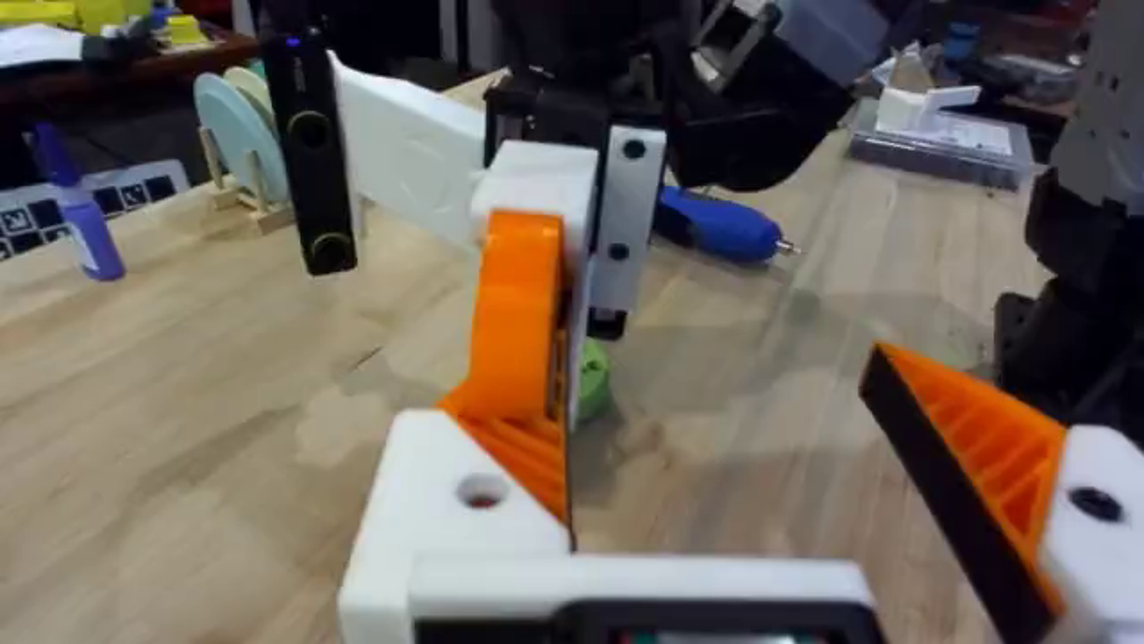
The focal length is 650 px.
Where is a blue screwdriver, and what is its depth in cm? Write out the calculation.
Pixel: (701, 222)
Endpoints: (719, 257), (736, 204)
Apparent size = sqrt((736 - 719)^2 + (257 - 204)^2) = 56 px
Actual size ≈ 4.7 cm
Distance = focal length * actual size / apparent size = 650 * 4.7 / 56 = 54.6 cm
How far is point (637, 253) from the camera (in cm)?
23.8
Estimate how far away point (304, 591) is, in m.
0.302
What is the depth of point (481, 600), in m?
0.088
